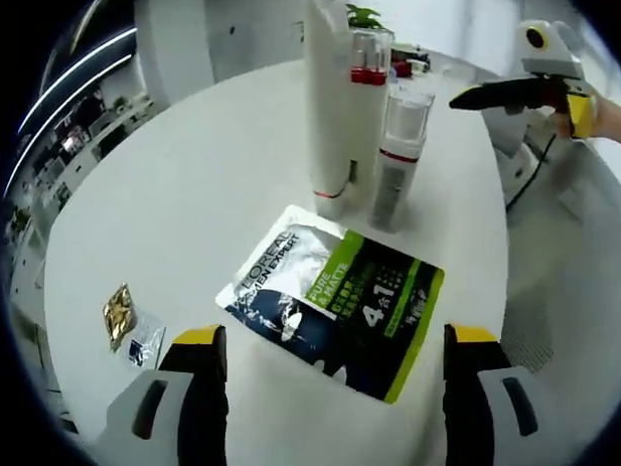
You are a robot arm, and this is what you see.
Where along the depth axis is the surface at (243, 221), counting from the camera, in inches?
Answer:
I'd estimate 8.4 inches.
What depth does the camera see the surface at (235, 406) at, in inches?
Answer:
The camera is 4.3 inches from the surface at (235, 406).
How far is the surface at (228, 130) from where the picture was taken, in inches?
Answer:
I'd say 14.3 inches.
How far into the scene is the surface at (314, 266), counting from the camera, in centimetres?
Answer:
17.3 centimetres, roughly.
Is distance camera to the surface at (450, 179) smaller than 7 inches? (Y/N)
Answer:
N
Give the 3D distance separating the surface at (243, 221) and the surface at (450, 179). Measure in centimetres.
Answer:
Straight line: 26.4 centimetres.
